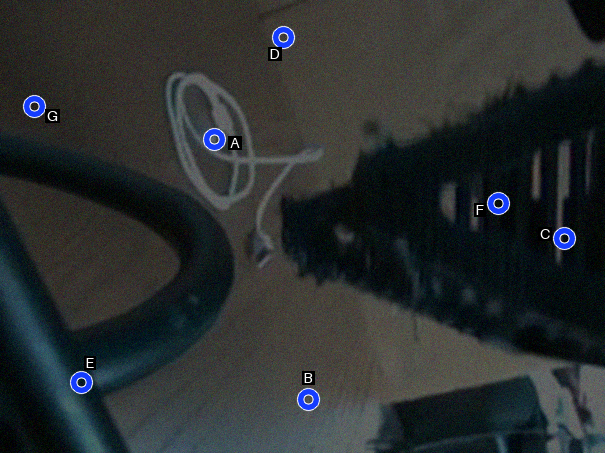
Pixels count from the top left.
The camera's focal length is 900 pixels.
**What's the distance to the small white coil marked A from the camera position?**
Somewhere near 66.6 cm.

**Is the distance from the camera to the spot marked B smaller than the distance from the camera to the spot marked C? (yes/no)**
No.

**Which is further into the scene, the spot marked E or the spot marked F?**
I think the spot marked F.

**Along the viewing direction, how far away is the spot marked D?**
86.8 cm, roughly.

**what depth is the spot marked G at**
Estimated at 44.1 cm.

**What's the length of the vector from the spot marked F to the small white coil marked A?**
That's roughly 51.6 cm.

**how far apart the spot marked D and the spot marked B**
Close to 35.1 cm.

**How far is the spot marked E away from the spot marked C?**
It's about 11.7 cm.

